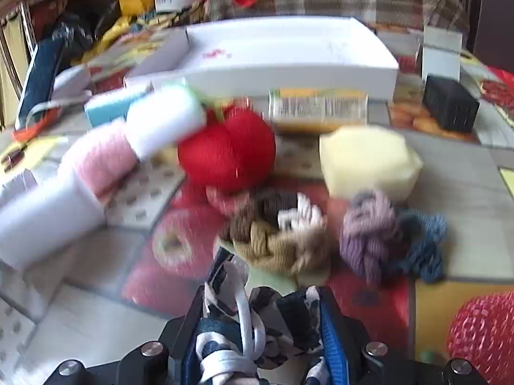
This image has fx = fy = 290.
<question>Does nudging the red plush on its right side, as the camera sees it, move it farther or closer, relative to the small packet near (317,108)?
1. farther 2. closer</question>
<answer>1. farther</answer>
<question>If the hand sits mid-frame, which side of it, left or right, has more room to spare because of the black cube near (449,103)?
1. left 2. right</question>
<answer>1. left</answer>
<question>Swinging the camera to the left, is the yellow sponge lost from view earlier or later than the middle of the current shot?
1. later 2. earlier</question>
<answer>2. earlier</answer>
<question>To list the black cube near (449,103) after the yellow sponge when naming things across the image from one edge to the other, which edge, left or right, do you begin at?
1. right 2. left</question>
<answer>2. left</answer>
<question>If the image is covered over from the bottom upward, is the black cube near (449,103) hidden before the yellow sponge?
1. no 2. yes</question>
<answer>1. no</answer>
